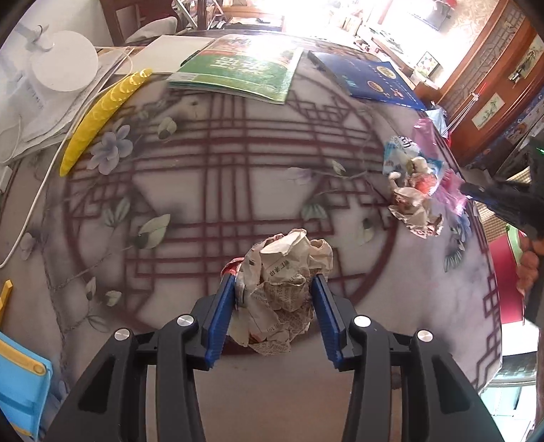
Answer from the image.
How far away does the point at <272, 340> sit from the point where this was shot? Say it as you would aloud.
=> one hundred seven millimetres
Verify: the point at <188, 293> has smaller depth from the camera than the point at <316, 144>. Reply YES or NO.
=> YES
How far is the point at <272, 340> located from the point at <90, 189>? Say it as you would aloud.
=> two hundred forty-one millimetres
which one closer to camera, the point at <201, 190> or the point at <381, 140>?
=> the point at <201, 190>
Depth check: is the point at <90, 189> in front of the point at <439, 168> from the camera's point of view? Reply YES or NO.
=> YES
